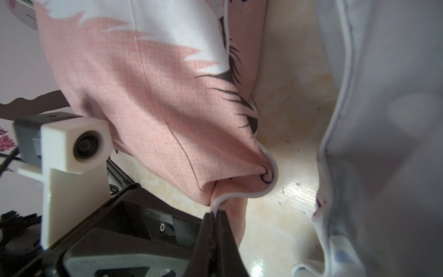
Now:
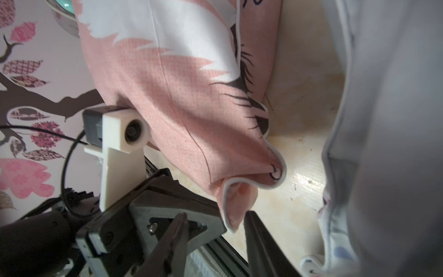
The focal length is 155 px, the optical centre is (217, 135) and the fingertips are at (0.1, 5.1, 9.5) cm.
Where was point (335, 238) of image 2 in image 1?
[335, 241]
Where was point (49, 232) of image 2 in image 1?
out of view
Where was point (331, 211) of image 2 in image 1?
[330, 213]
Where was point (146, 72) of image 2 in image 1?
[119, 58]
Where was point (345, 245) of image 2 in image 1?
[346, 247]
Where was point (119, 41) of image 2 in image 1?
[85, 21]
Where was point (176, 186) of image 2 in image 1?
[152, 200]
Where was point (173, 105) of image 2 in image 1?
[153, 99]
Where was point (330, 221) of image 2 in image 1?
[329, 223]
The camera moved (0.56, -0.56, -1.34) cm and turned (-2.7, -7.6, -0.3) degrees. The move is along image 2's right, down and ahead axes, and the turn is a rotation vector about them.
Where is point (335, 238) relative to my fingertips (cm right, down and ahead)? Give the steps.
Match in image 1: (335, 241)
Lens distortion: small
Without the rotation = (335, 241) rotated by (2.7, 7.6, 0.3) degrees = (366, 243)
Parallax in x = 366 − 335 = 31 px
Pixels from centre = 366 − 217 = 149 px
Depth = (focal length × move right − pixels from centre × move ahead) ÷ parallax = (155 × 0.56 − 149 × (-1.34)) ÷ 31 = (86.8 − (-199.66)) ÷ 31 = 286.46 ÷ 31 = 9.2 cm
Right of the camera ≈ 7.1 cm
Down from the camera ≈ 5.7 cm
From the fingertips = (right, down, depth) − fingertips = (7.1, 5.7, 9.2) − (0.1, 5.1, 9.5) = (7.0, 0.6, -0.3) cm
Would the fingertips close on that exact spot? no
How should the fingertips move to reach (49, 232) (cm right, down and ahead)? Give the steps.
Match in image 1: out of view, so can't triangulate
Depth by eye ≈ 14.0 cm
Right of the camera ≈ -15.2 cm
Down from the camera ≈ 8.1 cm
From the fingertips = (right, down, depth) − fingertips = (-15.2, 8.1, 14.0) − (0.1, 5.1, 9.5) = (-15.3, 3.0, 4.5) cm
Would the fingertips close on that exact spot? no
